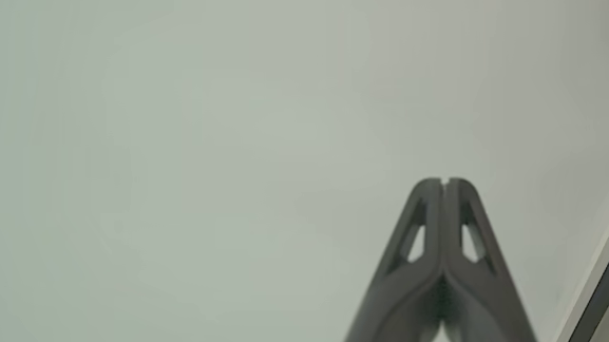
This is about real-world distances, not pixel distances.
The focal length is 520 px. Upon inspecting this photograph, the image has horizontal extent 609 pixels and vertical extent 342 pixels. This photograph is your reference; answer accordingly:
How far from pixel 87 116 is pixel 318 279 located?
385 mm

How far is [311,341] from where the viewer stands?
0.91 metres

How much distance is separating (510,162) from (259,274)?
42.1cm

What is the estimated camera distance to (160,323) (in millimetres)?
915

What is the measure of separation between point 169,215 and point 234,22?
0.30 meters

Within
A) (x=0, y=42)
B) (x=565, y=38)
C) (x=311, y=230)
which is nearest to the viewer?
(x=565, y=38)

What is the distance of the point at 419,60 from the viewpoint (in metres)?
0.64

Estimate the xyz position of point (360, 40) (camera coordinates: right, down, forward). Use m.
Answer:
(0.066, -0.161, 0.639)

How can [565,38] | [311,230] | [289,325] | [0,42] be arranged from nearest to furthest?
[565,38], [0,42], [311,230], [289,325]

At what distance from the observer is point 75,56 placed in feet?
2.29

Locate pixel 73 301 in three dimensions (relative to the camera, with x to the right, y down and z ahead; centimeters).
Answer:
(-34.1, 19.8, 90.2)

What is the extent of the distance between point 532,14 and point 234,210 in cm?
48.9

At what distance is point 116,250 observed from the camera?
0.84 metres

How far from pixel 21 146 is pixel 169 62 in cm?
23.0

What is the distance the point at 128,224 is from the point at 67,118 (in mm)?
168

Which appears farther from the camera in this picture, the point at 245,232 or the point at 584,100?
the point at 245,232

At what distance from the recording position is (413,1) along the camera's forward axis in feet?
1.98

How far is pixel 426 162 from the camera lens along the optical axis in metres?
0.71

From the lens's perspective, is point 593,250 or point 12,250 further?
point 12,250

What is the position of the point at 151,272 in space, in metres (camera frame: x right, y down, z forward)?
(-0.221, 0.152, 0.863)

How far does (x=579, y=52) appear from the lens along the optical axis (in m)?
0.60

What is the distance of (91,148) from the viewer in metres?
0.76

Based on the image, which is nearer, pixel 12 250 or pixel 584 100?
pixel 584 100
